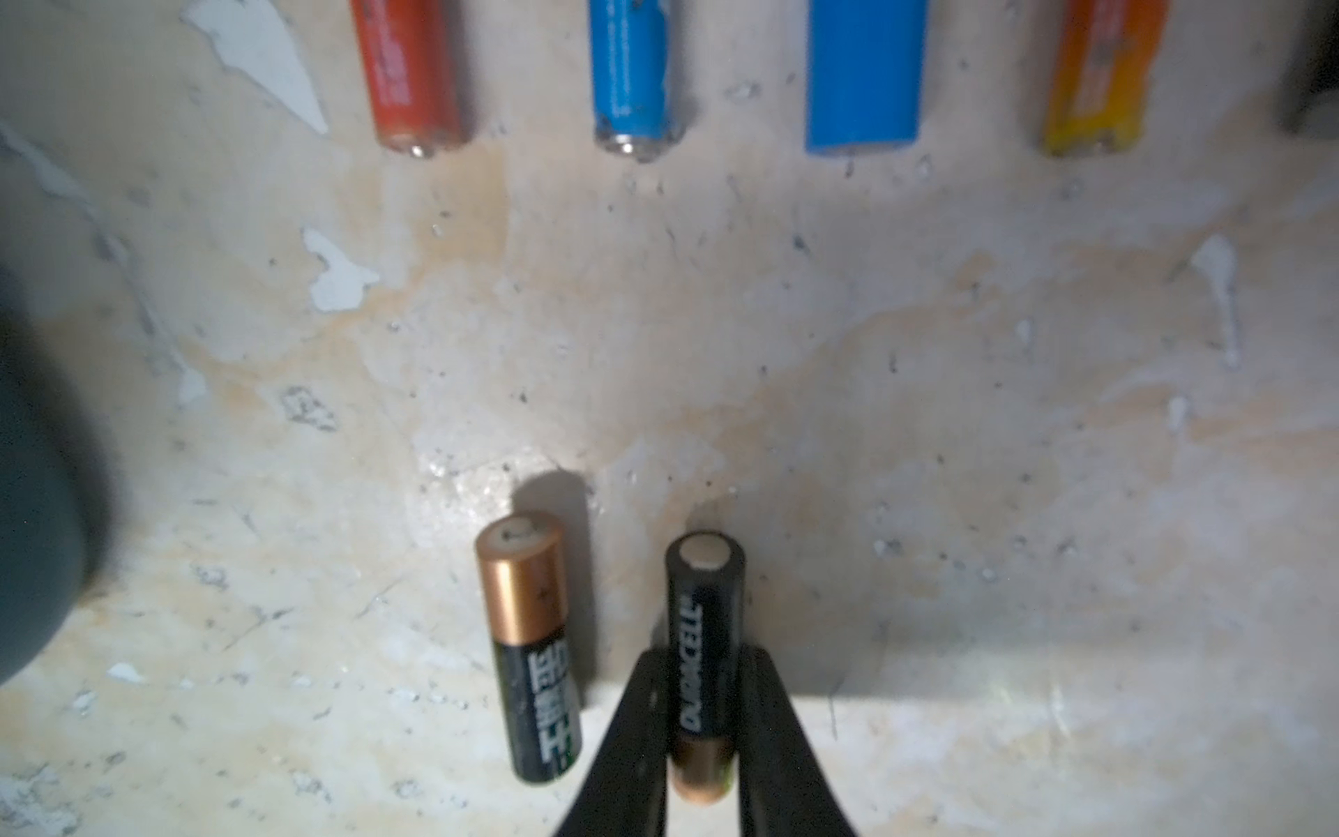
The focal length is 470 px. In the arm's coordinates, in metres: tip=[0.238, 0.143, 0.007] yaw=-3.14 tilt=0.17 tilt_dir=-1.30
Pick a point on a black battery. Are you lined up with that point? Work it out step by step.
Black battery: at (706, 602)
Going straight down, the gripper lands at: (685, 679)
Offset right in the picture ≈ 0.004 m
Offset up in the picture ≈ 0.027 m
Picture right, in the arm's axes = (cos(yaw), sin(yaw)) = (cos(-3.14), sin(-3.14)) = (-1.000, -0.002)
Picture up, in the arm's axes = (-sin(yaw), cos(yaw)) = (0.002, -1.000)
Move = offset right * picture right + offset up * picture up = 0.004 * (-1.000, -0.002) + 0.027 * (0.002, -1.000) = (-0.004, -0.027) m
Goal = tip + move = (0.238, 0.143) + (-0.004, -0.027) = (0.234, 0.116) m
Distance to move = sqrt((-0.004)^2 + (-0.027)^2) = 0.027 m
Lined up (within 0.02 m)? 0.027 >= 0.02, so no
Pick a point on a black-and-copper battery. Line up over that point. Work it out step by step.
Black-and-copper battery: at (532, 653)
Going straight down, the gripper lands at: (685, 679)
Offset right in the picture ≈ -0.026 m
Offset up in the picture ≈ 0.017 m
Picture right, in the arm's axes = (cos(yaw), sin(yaw)) = (cos(-3.14), sin(-3.14)) = (-1.000, -0.002)
Picture up, in the arm's axes = (-sin(yaw), cos(yaw)) = (0.002, -1.000)
Move = offset right * picture right + offset up * picture up = -0.026 * (-1.000, -0.002) + 0.017 * (0.002, -1.000) = (0.026, -0.017) m
Goal = tip + move = (0.238, 0.143) + (0.026, -0.017) = (0.264, 0.126) m
Distance to move = sqrt(0.026^2 + (-0.017)^2) = 0.031 m
Lined up already (within 0.02 m)? 0.031 >= 0.02, so no
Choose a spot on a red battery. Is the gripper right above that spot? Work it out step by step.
Red battery: at (413, 72)
Going straight down, the gripper lands at: (685, 679)
Offset right in the picture ≈ -0.034 m
Offset up in the picture ≈ 0.097 m
Picture right, in the arm's axes = (cos(yaw), sin(yaw)) = (cos(-3.14), sin(-3.14)) = (-1.000, -0.002)
Picture up, in the arm's axes = (-sin(yaw), cos(yaw)) = (0.002, -1.000)
Move = offset right * picture right + offset up * picture up = -0.034 * (-1.000, -0.002) + 0.097 * (0.002, -1.000) = (0.034, -0.097) m
Goal = tip + move = (0.238, 0.143) + (0.034, -0.097) = (0.272, 0.046) m
Distance to move = sqrt(0.034^2 + (-0.097)^2) = 0.103 m
Lined up (within 0.02 m)? 0.103 >= 0.02, so no
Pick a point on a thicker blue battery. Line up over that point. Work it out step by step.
Thicker blue battery: at (865, 72)
Going straight down, the gripper lands at: (685, 679)
Offset right in the picture ≈ 0.020 m
Offset up in the picture ≈ 0.096 m
Picture right, in the arm's axes = (cos(yaw), sin(yaw)) = (cos(-3.14), sin(-3.14)) = (-1.000, -0.002)
Picture up, in the arm's axes = (-sin(yaw), cos(yaw)) = (0.002, -1.000)
Move = offset right * picture right + offset up * picture up = 0.020 * (-1.000, -0.002) + 0.096 * (0.002, -1.000) = (-0.020, -0.096) m
Goal = tip + move = (0.238, 0.143) + (-0.020, -0.096) = (0.218, 0.047) m
Distance to move = sqrt((-0.020)^2 + (-0.096)^2) = 0.098 m
Lined up already (within 0.02 m)? 0.098 >= 0.02, so no
